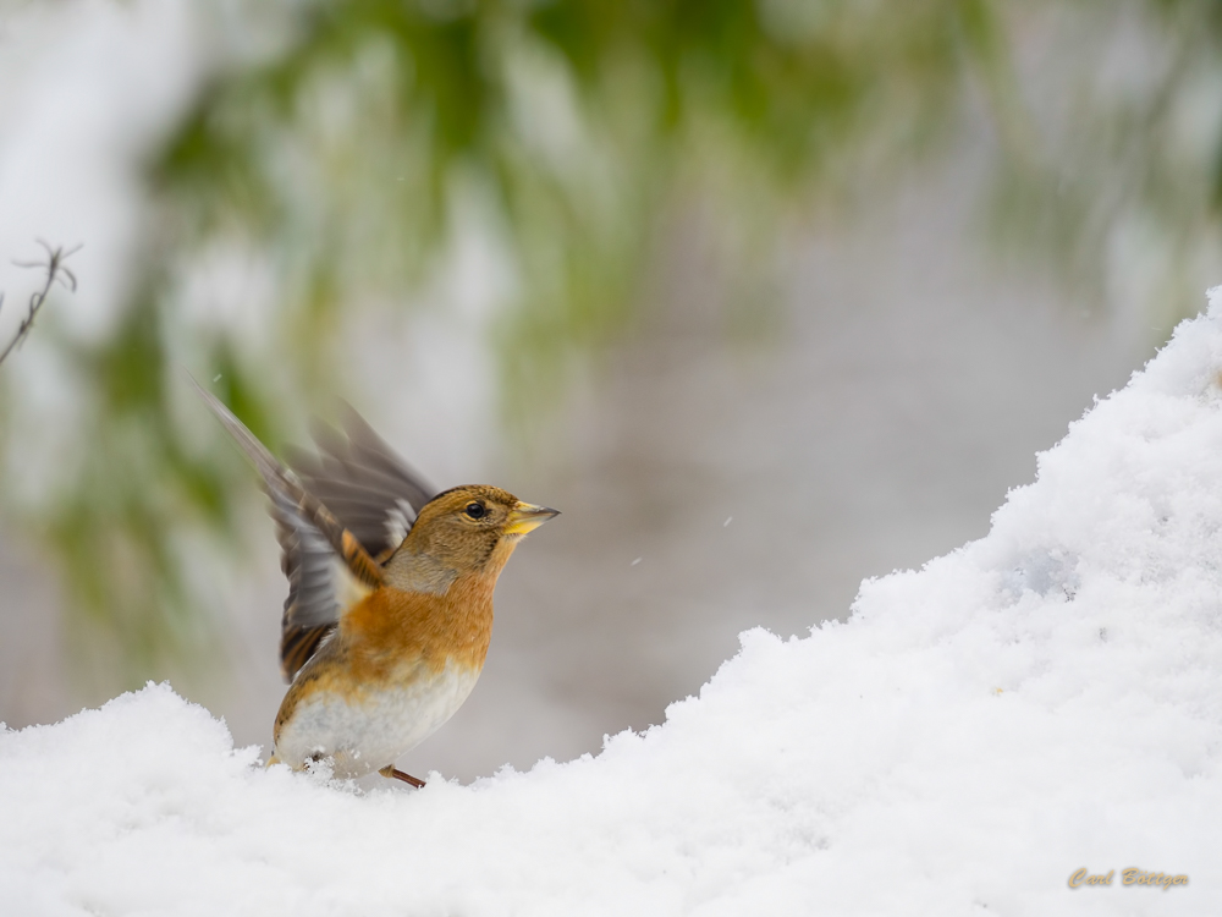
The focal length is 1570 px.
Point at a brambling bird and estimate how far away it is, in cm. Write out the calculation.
Pixel: (397, 607)
Edge pixels: (375, 434), (379, 772)
Size in pixels = √((379 − 375)² + (772 − 434)²) = 338 px
Physical size ≈ 9.8 cm
Depth = focal length × physical size ÷ size in pixels = 1570 × 9.8 ÷ 338 = 45.5 cm
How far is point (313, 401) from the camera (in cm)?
59.7
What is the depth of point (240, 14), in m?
0.595
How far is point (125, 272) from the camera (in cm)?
58.2
